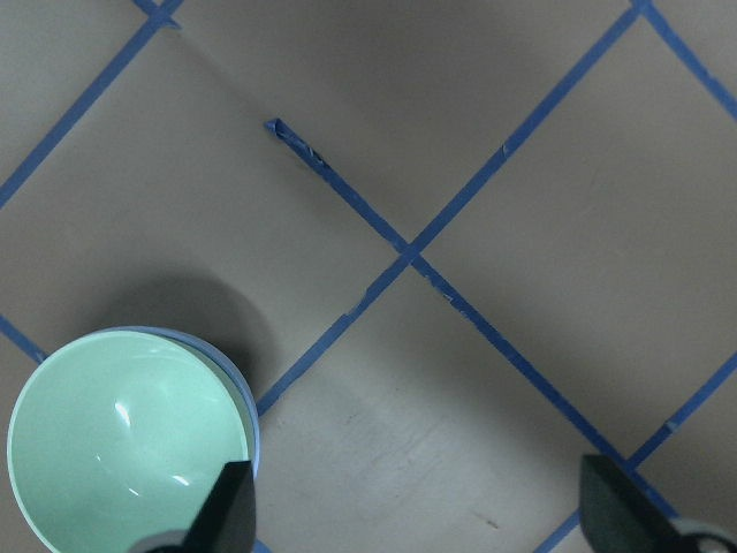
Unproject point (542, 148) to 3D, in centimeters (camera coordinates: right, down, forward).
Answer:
(12.5, -9.6, 39.1)

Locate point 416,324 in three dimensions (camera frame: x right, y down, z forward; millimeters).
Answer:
(33, 34, 399)

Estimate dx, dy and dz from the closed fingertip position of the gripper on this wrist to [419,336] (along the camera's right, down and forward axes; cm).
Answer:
(2.4, -1.4, 24.0)

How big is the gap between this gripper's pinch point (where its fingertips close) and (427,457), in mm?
263

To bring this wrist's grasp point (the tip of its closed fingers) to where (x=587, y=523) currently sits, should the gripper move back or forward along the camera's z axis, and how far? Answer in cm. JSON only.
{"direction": "back", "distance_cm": 1.9}

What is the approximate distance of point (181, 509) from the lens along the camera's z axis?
36.2 centimetres

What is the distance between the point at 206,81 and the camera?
1.235 ft

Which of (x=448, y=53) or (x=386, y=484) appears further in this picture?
(x=386, y=484)

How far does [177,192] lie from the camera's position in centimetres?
38.3

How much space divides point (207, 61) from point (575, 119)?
26.7 cm

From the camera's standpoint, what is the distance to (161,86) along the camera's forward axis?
375mm

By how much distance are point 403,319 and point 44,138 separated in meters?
0.286

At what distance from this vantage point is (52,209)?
38.0cm

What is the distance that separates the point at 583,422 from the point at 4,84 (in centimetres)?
48.8

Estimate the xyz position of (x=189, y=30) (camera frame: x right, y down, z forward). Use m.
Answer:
(-0.127, -0.174, 0.373)

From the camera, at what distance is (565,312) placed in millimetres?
403

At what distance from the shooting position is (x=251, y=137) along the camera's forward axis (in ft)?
1.251

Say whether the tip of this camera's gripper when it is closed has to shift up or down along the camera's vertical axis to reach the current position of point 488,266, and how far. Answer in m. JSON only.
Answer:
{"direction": "up", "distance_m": 0.066}

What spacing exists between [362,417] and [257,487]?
96 mm

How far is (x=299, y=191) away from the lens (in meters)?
0.386

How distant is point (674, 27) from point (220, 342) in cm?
40.2

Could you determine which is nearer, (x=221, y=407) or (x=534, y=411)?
(x=221, y=407)

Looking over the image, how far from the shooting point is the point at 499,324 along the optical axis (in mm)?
402

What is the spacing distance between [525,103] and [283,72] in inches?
6.90
